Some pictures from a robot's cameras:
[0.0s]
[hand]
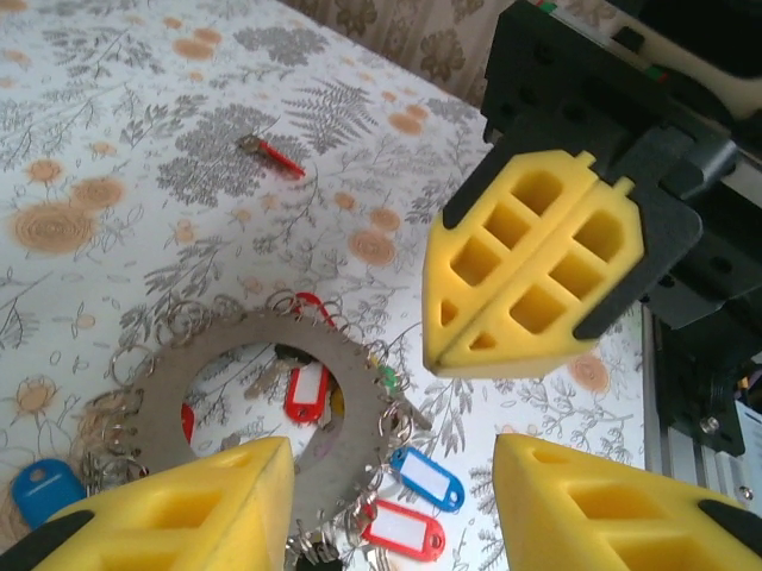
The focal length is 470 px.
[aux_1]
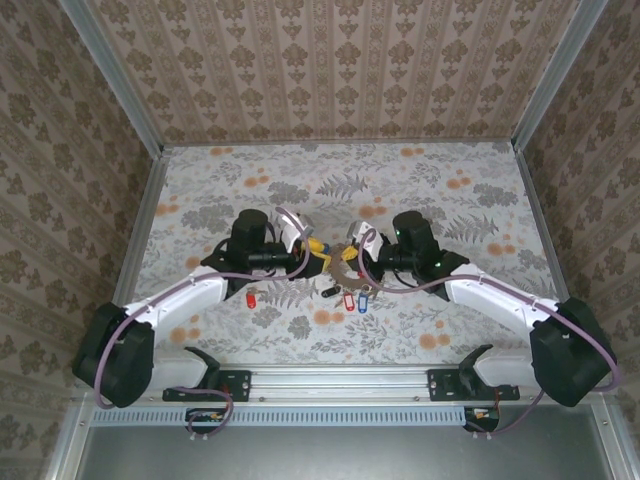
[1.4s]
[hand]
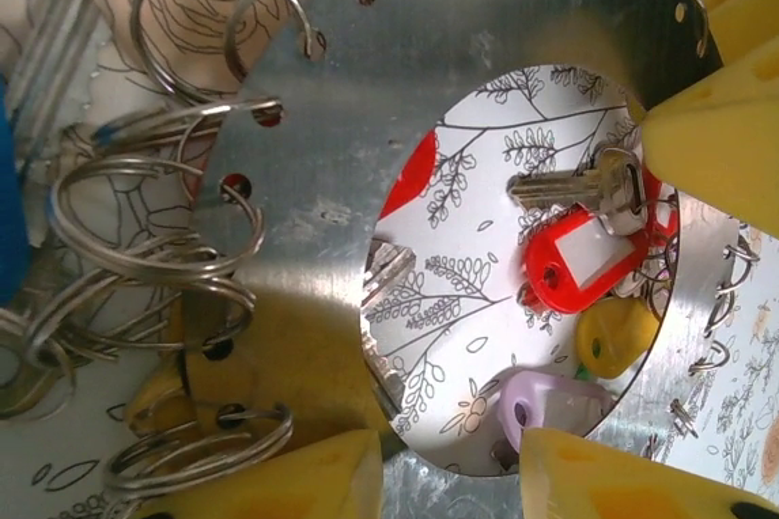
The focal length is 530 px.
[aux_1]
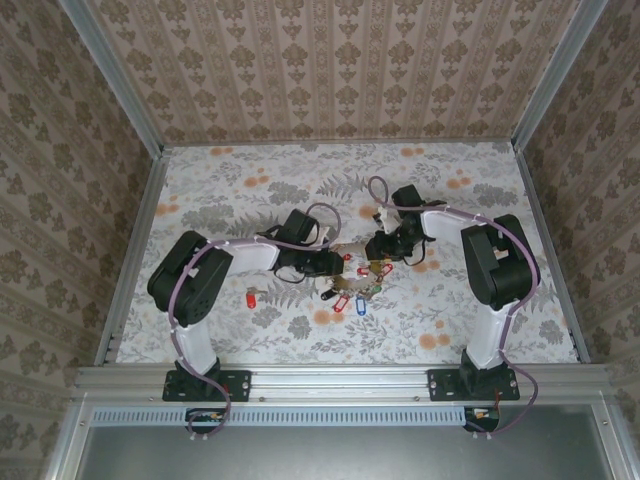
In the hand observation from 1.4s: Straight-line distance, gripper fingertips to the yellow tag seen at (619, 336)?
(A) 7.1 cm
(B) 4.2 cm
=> (A)
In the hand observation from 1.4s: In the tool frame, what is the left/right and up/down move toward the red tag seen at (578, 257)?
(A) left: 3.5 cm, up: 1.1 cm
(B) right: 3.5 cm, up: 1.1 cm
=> (B)
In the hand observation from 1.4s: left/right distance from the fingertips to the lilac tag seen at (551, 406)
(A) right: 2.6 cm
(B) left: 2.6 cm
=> (A)
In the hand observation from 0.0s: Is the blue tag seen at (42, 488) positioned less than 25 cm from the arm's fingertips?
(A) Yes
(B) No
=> (A)
